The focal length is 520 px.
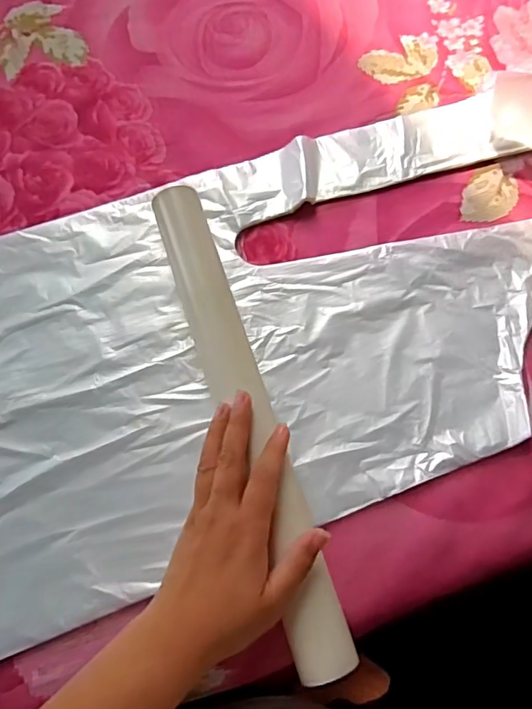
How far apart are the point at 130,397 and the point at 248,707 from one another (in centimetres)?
24.0

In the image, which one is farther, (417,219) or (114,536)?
(417,219)

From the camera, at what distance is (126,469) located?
39.6cm

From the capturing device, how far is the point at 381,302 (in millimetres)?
426

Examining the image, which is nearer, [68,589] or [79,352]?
[68,589]

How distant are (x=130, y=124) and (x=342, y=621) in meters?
0.44

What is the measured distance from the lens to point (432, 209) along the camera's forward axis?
451mm

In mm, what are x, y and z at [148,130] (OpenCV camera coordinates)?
(-109, -208, 475)

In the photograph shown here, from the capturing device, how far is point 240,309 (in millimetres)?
423

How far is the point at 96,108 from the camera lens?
482 millimetres

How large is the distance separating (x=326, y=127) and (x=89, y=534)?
15.45 inches

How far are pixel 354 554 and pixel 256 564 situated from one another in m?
0.09

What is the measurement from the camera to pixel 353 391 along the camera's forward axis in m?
0.41

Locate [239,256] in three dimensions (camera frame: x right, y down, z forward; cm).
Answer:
(-2.2, -8.3, 43.7)

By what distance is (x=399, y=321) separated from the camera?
0.42 meters

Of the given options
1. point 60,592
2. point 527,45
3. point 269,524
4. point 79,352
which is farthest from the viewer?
point 527,45

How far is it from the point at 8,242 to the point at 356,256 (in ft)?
0.96

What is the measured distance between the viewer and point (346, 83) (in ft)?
1.59

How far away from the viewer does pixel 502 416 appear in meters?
0.40

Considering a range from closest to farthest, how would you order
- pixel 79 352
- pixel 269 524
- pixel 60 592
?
pixel 269 524 → pixel 60 592 → pixel 79 352

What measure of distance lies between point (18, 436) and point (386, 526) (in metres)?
0.28

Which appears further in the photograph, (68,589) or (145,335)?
(145,335)

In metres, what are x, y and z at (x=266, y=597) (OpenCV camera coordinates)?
(0.000, 0.142, 0.315)
